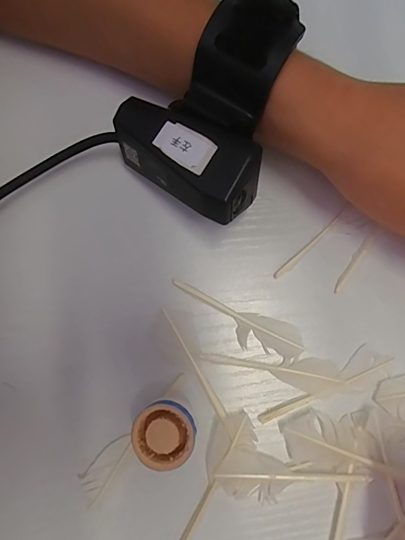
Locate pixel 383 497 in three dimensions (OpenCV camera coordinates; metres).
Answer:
(0.083, 0.104, 0.166)

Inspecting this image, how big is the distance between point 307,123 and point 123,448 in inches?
6.58

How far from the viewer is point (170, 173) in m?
0.166

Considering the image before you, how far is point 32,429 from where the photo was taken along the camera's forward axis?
17.4 cm

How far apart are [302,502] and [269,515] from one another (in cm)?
1.7

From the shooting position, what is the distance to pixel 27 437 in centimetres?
17.4

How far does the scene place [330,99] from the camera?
14.9 cm

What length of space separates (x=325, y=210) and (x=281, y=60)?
0.253 ft

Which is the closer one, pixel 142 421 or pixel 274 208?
pixel 142 421

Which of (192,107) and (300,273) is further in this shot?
(300,273)

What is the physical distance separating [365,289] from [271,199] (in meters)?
0.067

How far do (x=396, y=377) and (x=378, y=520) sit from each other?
0.064 meters

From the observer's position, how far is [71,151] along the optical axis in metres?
0.187

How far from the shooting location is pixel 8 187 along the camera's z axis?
7.26 inches

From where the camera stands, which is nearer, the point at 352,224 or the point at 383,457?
the point at 383,457

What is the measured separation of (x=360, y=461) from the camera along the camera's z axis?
167 millimetres

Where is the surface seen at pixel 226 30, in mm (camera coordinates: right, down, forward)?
(10, -99, 151)

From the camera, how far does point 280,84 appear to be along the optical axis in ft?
0.494

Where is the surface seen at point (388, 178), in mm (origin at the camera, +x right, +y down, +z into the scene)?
(76, -38, 149)

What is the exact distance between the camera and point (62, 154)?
0.187 m

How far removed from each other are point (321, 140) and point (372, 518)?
0.556 ft
